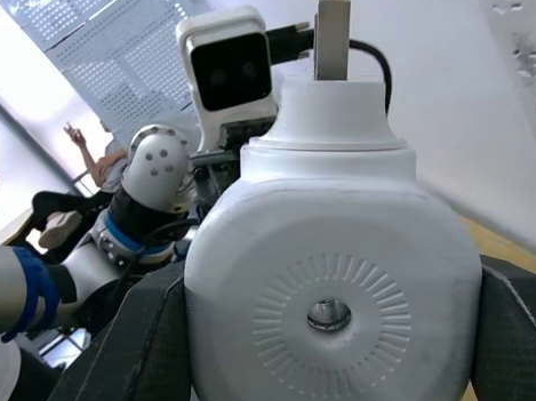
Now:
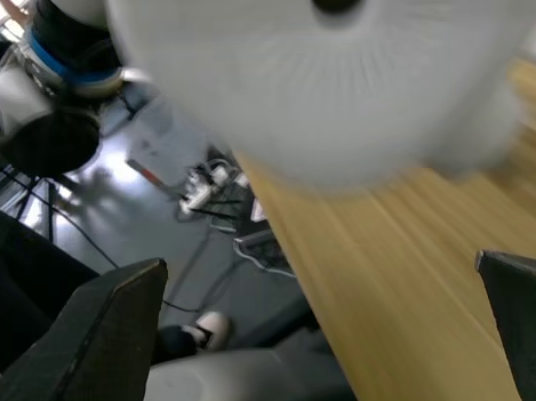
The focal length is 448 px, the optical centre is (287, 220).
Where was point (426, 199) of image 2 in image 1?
hidden
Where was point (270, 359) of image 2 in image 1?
out of view
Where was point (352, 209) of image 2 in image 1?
hidden
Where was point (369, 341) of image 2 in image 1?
out of view
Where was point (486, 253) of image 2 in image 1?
on the gripper
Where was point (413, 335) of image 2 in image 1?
out of view
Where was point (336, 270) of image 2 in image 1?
out of view
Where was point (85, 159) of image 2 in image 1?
hidden
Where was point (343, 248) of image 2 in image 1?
out of view
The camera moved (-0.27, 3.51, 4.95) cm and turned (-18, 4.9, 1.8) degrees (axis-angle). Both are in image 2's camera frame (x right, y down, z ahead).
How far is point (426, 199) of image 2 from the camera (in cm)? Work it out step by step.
In image 1: hidden, so can't triangulate
Estimated depth: about 37.3 cm
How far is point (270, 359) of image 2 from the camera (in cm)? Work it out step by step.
In image 1: out of view, so can't triangulate
Estimated depth: about 48.9 cm
